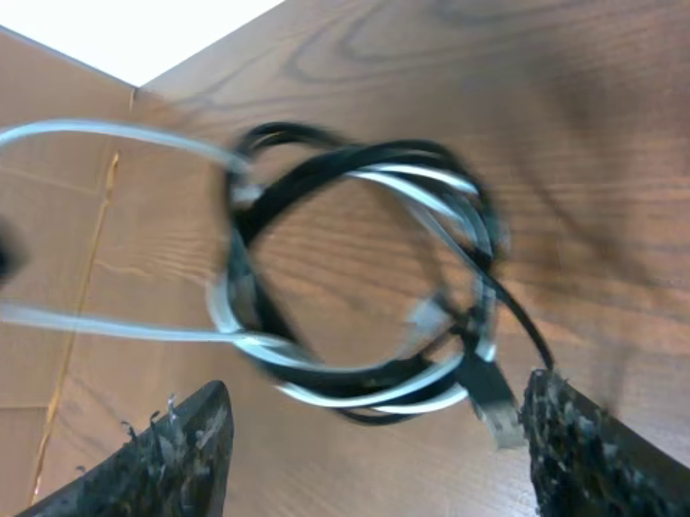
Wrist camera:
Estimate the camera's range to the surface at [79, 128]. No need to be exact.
About 0.85 metres
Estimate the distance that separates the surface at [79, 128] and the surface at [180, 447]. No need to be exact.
About 0.93 metres
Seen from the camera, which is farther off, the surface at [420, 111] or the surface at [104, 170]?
The surface at [104, 170]
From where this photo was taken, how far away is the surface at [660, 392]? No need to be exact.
About 0.21 metres
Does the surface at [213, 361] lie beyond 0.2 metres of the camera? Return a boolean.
True
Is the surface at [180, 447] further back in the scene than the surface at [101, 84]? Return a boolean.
False
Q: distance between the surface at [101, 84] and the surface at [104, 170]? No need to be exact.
About 0.16 metres
